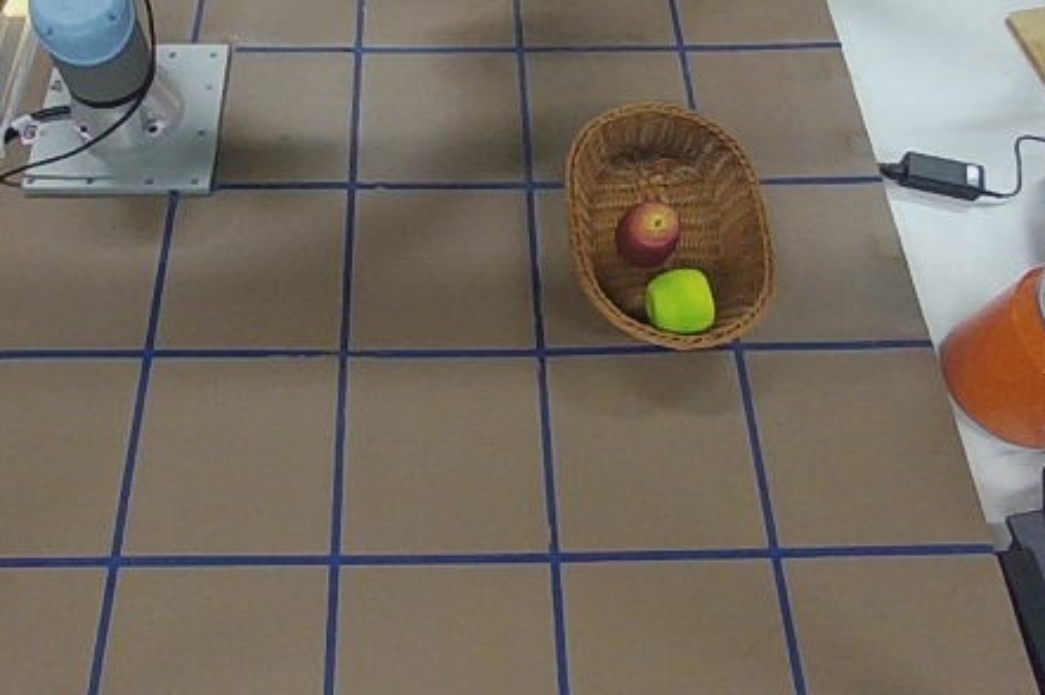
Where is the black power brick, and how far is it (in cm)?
(916, 169), 126.1 cm
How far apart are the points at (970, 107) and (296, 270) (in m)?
1.05
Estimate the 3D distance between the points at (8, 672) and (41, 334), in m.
0.38
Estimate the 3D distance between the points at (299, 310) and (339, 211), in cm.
15.0
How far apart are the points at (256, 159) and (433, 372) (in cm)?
39.8
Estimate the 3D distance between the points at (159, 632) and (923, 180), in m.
1.16
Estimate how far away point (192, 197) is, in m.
1.18
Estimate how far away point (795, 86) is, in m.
1.26
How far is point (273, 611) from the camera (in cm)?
92.2
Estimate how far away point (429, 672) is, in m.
0.89
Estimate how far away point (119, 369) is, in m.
1.06
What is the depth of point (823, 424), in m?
1.01
